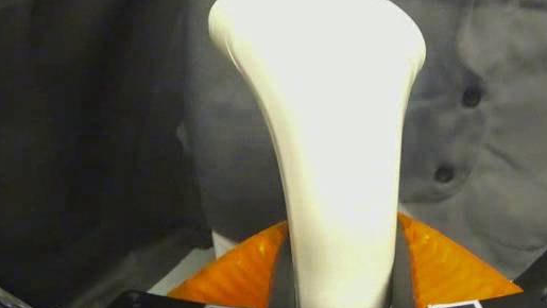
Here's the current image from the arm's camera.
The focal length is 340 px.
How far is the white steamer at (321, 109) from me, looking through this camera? 11 centimetres.
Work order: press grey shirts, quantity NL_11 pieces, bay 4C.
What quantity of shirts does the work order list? NL_11 pieces
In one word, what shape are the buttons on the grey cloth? Round
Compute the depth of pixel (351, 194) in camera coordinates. 11 centimetres.
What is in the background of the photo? Dark and grey fabric fills the background, some of it with buttons.
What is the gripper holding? a smooth white object with a flared top
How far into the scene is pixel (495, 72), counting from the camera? 22 centimetres.
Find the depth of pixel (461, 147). 26 centimetres.
